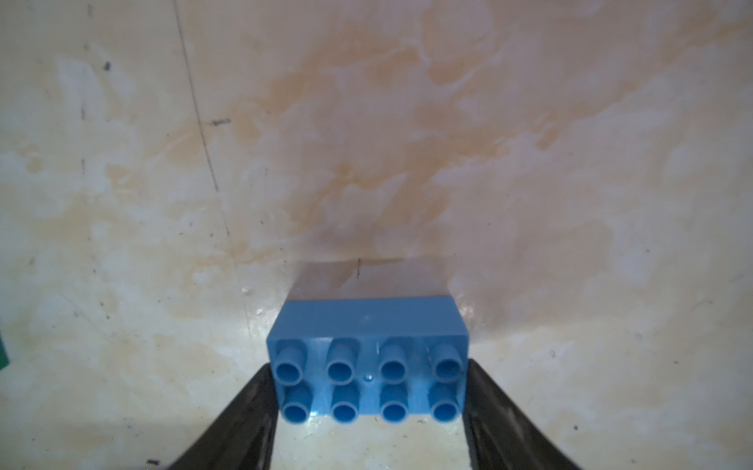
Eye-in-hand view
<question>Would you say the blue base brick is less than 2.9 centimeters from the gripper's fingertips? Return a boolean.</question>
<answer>true</answer>
